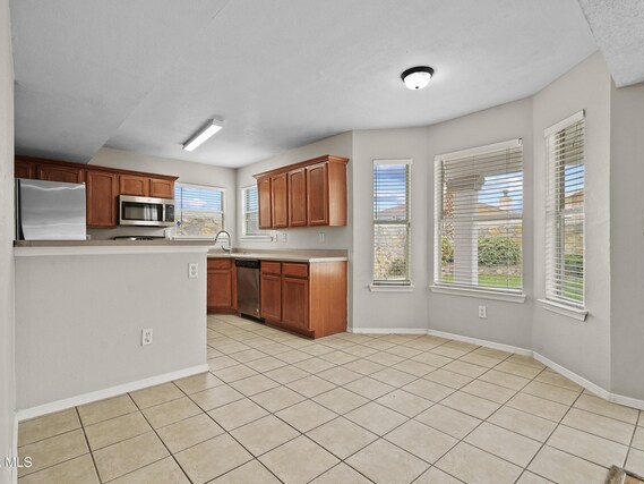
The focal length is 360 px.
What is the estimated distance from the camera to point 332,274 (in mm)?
4511

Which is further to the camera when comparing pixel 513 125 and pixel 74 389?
pixel 513 125

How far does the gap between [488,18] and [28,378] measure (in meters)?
3.79

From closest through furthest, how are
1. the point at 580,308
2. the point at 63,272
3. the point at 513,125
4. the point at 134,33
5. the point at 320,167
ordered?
the point at 134,33
the point at 63,272
the point at 580,308
the point at 513,125
the point at 320,167

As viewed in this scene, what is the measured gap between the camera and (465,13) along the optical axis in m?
2.32

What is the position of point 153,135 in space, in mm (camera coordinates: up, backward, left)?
(1394, -4723, 2213)

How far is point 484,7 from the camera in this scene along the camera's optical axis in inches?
89.1

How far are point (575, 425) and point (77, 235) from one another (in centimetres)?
508

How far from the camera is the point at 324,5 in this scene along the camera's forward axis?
7.25 ft

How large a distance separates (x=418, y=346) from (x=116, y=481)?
3022mm

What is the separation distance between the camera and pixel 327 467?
1.86 m

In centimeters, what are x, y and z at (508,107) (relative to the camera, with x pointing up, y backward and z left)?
(139, -379, -193)

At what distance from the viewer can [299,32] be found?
8.18 ft

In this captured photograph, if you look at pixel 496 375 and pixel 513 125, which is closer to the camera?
pixel 496 375

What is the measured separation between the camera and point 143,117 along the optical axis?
407cm

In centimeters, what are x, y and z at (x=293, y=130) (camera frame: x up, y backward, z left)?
(142, -464, 36)

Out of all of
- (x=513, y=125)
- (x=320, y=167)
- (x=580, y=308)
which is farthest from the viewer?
(x=320, y=167)

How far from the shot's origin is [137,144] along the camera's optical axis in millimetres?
5138

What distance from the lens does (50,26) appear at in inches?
77.1

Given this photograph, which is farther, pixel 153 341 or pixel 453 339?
pixel 453 339

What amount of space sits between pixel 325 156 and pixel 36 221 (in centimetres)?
337

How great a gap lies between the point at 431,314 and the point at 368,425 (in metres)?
2.42

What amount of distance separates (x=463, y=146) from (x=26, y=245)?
13.4 feet
